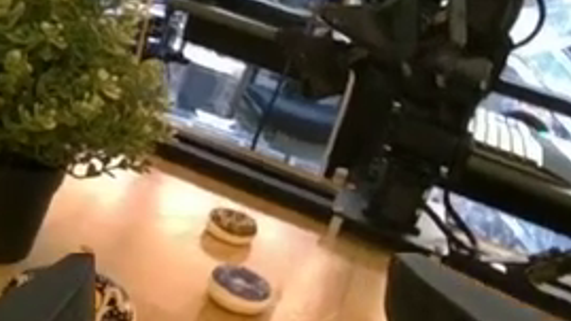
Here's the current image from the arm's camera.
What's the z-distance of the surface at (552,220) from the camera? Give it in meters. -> 1.043
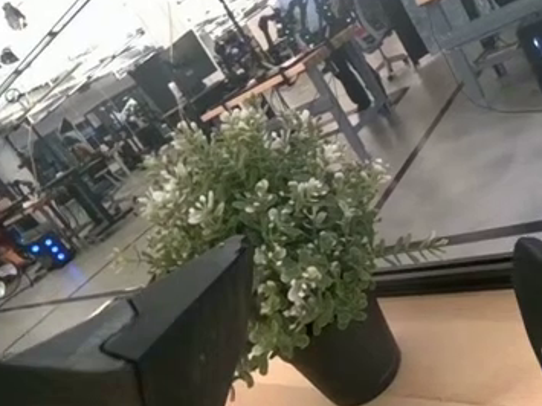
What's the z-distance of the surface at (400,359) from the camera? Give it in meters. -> 0.366
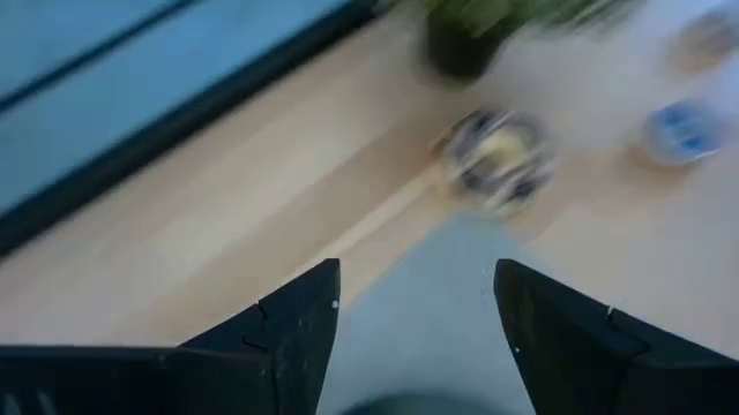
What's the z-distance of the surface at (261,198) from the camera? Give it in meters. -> 0.288
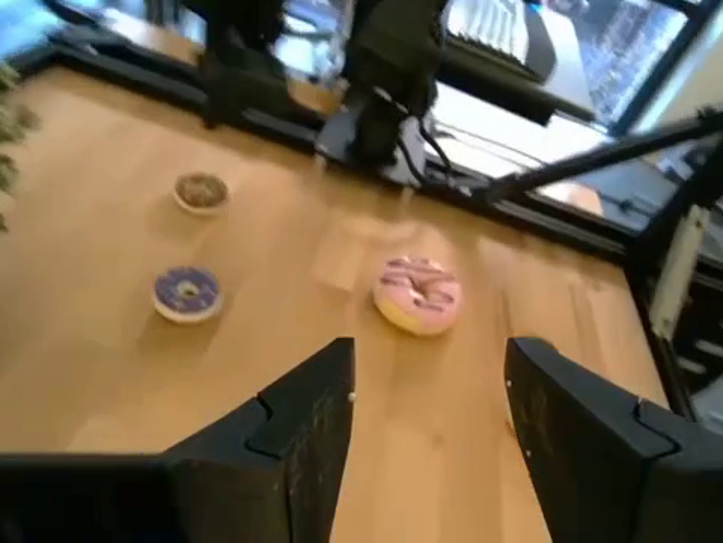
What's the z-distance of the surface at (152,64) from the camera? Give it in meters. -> 0.582
